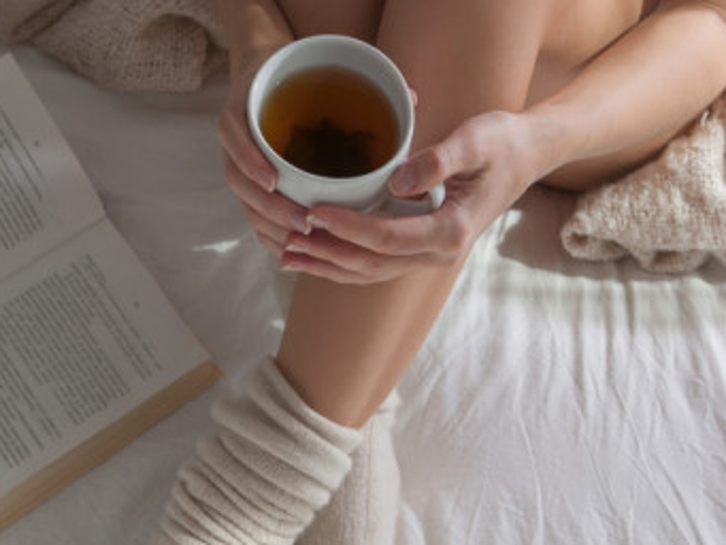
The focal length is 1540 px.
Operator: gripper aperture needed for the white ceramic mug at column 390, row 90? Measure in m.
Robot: The white ceramic mug at column 390, row 90: about 0.093 m.
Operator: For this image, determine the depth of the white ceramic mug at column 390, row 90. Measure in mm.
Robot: Somewhere near 738 mm.
